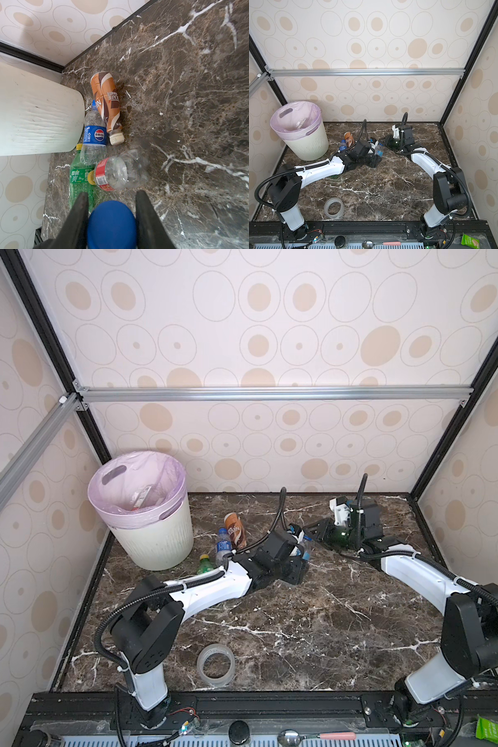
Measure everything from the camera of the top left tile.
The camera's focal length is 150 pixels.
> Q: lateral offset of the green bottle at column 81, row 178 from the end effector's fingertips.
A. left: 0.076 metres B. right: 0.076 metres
A.
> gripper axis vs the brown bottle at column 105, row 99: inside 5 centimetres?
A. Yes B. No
A.
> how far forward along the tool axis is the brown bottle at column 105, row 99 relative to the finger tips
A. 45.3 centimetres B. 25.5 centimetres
B.
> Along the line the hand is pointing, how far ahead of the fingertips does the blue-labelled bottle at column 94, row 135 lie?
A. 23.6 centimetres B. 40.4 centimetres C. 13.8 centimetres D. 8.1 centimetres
A.
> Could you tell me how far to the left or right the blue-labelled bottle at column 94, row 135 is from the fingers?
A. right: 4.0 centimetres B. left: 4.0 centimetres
B.
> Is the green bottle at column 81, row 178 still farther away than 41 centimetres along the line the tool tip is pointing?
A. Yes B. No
B.
